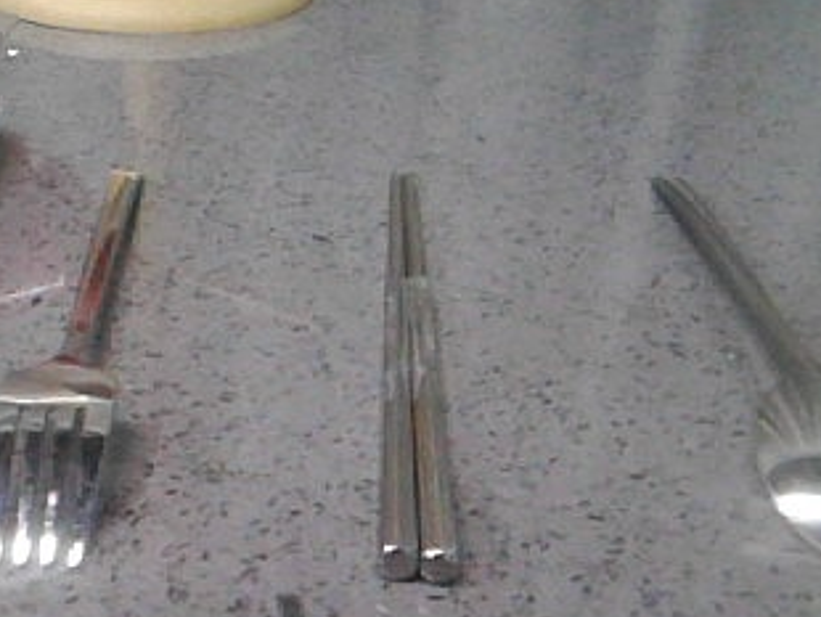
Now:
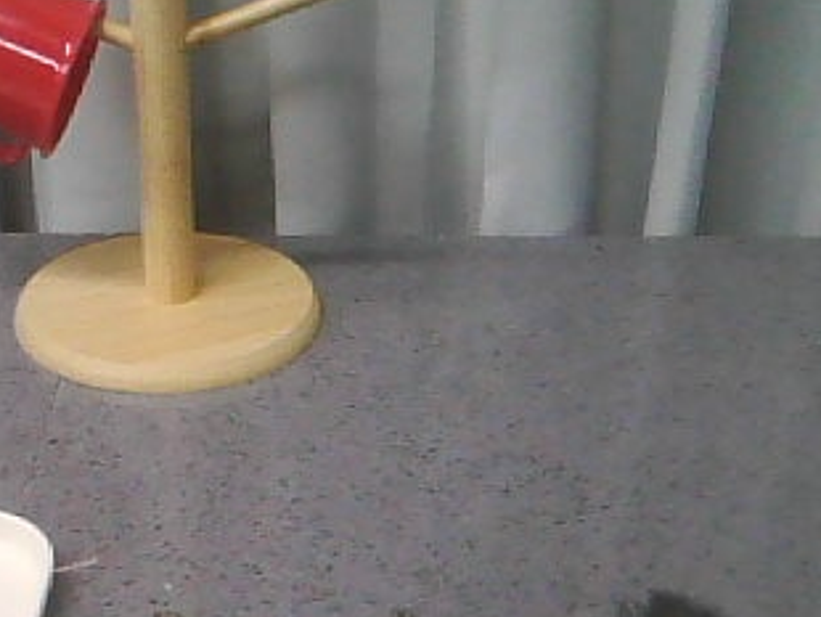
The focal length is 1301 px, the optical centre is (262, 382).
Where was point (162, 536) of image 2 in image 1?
[128, 124]
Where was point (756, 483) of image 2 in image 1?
[803, 106]
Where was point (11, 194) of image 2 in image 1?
out of view
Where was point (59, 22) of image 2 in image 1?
out of view
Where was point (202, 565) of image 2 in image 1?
[173, 144]
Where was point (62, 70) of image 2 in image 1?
out of view
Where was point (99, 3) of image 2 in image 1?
out of view
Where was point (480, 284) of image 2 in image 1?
out of view
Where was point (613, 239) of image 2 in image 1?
out of view
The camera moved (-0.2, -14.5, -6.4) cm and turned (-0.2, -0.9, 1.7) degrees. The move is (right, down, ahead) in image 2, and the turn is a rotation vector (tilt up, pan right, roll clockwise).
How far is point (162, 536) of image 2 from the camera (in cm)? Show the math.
Match in image 1: (128, 124)
Lens distortion: small
Without the rotation = (128, 124) rotated by (0.2, 0.9, -1.7) degrees = (141, 123)
Parallax in y = 123 - 536 = -413 px
Pixels from centre = 123 - 382 = -259 px
Depth = (focal length × move down - pixels from centre × move ahead) / parallax = (1301 × (-14.5) - (-259) × (-6.4)) / (-413) = (-18864.5 - 1657.6) / (-413) = -20522.1 / (-413) = 49.7 cm
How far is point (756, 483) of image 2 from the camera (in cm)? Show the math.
Match in image 1: (803, 106)
Lens distortion: small
Without the rotation = (803, 106) rotated by (0.2, 0.9, -1.7) degrees = (819, 83)
Parallax in y = 83 - 483 = -400 px
Pixels from centre = 83 - 382 = -299 px
Depth = (focal length × move down - pixels from centre × move ahead) / parallax = (1301 × (-14.5) - (-299) × (-6.4)) / (-400) = (-18864.5 - 1913.6) / (-400) = -20778.1 / (-400) = 51.9 cm
